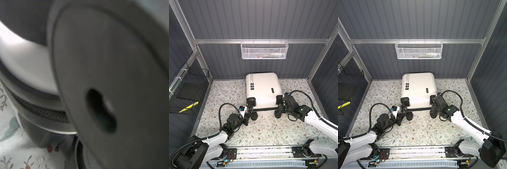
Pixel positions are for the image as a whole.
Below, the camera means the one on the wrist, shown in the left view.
How far apart are the surface at x=17, y=144 and the surface at x=130, y=163 in real space, point to point? Answer: About 171mm apart.
If I'm looking through this camera, how far away is the surface at x=53, y=167? Answer: Its depth is about 185mm.
What distance is the surface at x=17, y=144 from the camera at? Answer: Its depth is about 193mm.
Report the point-to-point distance between the surface at x=34, y=161 and the surface at x=53, y=167. Answer: Best guess: 20mm.
